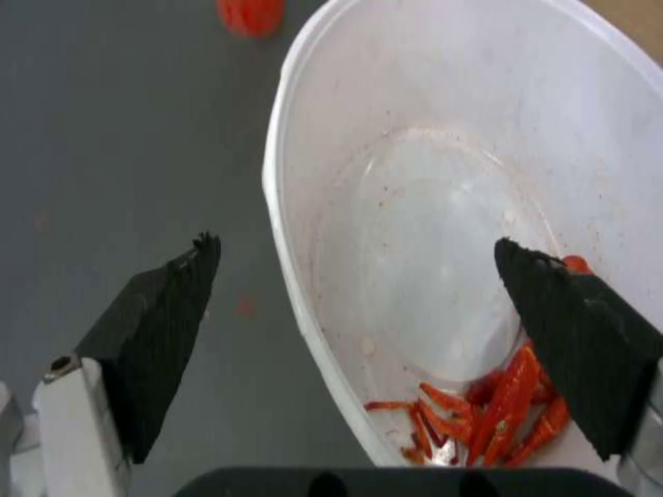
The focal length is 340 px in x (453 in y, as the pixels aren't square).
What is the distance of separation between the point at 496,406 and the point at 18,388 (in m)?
0.255

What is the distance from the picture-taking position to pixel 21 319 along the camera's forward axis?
0.184 m

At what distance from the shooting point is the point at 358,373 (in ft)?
0.659

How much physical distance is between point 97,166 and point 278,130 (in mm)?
154

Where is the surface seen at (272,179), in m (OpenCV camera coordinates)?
(-0.023, -0.020, 0.130)

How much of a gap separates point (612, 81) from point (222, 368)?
267 millimetres

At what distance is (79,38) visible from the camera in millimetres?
248

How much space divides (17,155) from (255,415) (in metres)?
0.198

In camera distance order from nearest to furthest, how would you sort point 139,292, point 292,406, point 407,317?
1. point 139,292
2. point 292,406
3. point 407,317

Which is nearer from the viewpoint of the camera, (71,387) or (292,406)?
(71,387)

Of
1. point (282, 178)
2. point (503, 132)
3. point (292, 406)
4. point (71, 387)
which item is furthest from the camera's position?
point (503, 132)

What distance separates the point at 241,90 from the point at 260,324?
0.139 m

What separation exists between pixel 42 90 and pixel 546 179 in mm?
360

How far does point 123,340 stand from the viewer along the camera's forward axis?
0.237ft

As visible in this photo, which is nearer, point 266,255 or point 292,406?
point 292,406

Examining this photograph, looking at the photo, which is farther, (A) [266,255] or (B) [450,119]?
(B) [450,119]

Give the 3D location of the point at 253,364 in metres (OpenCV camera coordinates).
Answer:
(-0.047, 0.051, 0.196)

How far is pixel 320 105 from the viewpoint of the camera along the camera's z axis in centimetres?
18.8

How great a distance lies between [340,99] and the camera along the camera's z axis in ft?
0.671

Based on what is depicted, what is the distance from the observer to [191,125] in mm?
240

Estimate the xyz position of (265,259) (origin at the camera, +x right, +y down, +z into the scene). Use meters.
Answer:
(-0.043, 0.005, 0.218)

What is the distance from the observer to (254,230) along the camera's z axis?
222 mm

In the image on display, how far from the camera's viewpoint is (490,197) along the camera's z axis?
0.254 metres
